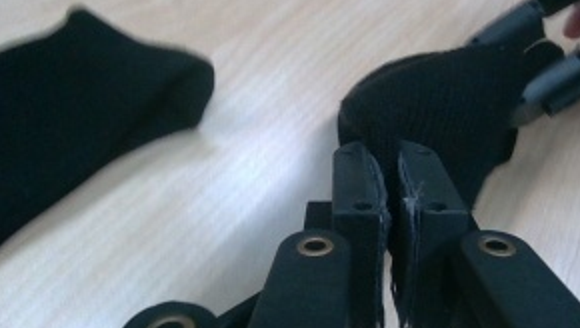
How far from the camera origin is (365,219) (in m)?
0.079

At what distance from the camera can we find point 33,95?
19.7cm

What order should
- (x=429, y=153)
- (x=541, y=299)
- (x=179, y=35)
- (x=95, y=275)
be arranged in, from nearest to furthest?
1. (x=541, y=299)
2. (x=429, y=153)
3. (x=95, y=275)
4. (x=179, y=35)

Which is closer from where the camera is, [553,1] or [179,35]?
[553,1]

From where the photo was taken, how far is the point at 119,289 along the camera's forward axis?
0.168m

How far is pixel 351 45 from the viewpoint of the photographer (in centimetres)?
26.3

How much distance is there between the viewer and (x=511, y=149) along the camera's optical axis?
21.5 cm

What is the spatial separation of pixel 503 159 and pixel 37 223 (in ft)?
0.695

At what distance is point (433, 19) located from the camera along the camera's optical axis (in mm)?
286

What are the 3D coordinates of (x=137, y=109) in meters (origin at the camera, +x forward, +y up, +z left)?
(0.190, 0.023, 0.063)

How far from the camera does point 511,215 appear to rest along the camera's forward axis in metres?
0.196

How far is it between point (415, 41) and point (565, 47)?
4.31 inches

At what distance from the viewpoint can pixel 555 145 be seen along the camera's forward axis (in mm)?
224

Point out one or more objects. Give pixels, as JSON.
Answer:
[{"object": "cloth", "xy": [441, 109]}]

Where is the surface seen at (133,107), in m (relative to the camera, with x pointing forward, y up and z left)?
(0.190, 0.024, 0.065)

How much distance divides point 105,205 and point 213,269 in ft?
0.177

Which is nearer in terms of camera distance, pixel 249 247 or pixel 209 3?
pixel 249 247

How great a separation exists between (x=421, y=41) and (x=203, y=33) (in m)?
0.134
